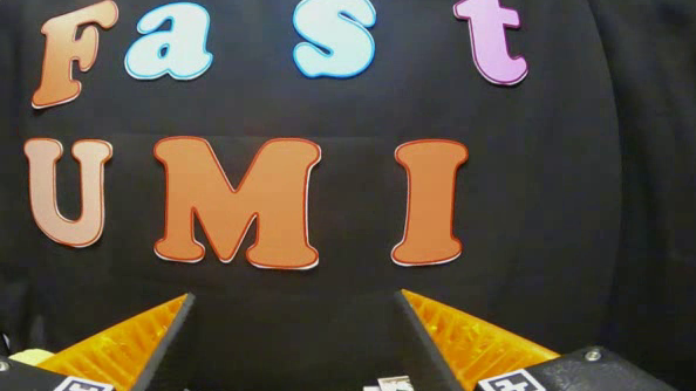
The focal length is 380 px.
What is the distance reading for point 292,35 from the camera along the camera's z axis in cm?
76.8

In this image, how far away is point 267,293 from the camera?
2.537 ft

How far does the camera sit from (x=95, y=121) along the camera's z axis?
0.75 meters

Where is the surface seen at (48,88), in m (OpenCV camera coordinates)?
(-0.769, -0.293, 0.735)

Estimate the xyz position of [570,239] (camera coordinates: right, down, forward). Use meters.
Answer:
(0.533, 0.138, 0.810)

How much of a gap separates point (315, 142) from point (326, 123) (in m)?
0.05

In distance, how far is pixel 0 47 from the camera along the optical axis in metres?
0.72

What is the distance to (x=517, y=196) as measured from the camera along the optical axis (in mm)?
800

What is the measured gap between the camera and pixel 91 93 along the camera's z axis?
750mm

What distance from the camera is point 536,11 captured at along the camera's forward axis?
31.82 inches

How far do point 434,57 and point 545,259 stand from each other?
1.921 feet

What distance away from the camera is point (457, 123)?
2.590 ft

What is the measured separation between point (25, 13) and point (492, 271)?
152.5 cm

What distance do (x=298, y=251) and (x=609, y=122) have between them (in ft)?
2.77

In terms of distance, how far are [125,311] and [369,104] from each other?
0.78 m

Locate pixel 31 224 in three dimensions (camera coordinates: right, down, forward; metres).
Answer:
(-0.810, 0.124, 0.754)

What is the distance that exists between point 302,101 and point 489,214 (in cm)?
48.6

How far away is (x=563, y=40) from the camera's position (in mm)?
807
